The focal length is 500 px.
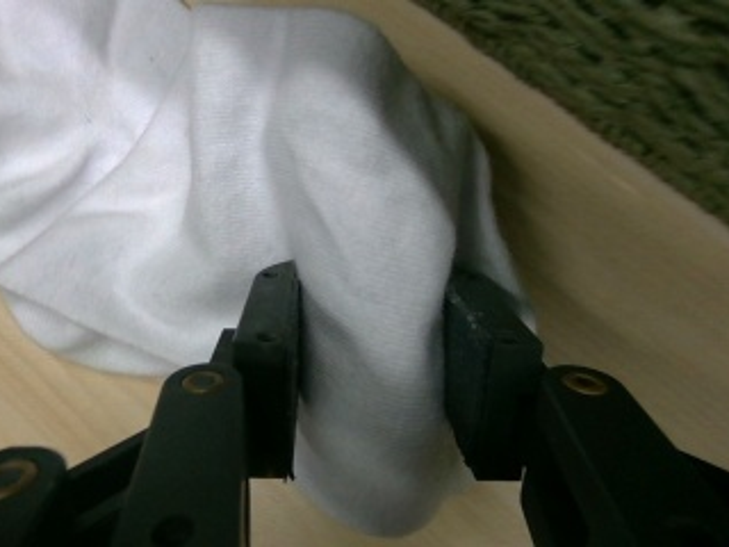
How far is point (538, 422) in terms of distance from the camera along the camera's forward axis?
2.76 inches

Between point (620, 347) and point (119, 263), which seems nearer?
point (119, 263)

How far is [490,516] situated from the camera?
127 millimetres

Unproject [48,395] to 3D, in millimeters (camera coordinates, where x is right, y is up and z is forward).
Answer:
(-89, -34, 131)

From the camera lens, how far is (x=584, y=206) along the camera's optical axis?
0.409 ft

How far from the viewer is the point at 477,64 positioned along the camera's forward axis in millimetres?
125

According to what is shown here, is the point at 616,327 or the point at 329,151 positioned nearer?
the point at 329,151

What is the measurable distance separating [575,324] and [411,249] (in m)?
0.06

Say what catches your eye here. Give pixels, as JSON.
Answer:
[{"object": "fabric", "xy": [340, 263]}]

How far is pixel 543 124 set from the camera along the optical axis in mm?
125

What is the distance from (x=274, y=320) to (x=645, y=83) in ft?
0.26

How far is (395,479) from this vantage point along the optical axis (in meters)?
0.09

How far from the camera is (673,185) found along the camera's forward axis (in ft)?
0.40

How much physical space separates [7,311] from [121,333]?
2.13 inches

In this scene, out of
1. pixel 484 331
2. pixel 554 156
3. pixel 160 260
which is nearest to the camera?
pixel 484 331

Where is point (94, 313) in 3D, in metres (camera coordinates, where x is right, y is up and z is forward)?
(-0.059, -0.009, 0.103)

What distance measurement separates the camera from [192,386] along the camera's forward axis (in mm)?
65

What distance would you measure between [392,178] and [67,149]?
8.0cm
